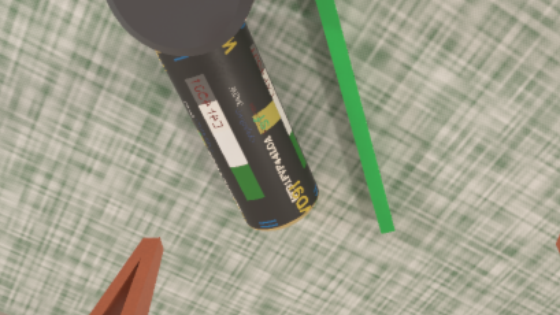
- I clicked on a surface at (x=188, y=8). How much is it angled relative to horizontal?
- 0 deg
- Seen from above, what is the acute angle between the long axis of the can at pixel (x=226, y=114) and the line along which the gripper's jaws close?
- 70 deg
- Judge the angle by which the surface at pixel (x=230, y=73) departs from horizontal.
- 29 deg
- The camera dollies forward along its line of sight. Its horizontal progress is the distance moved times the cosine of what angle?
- 61 deg
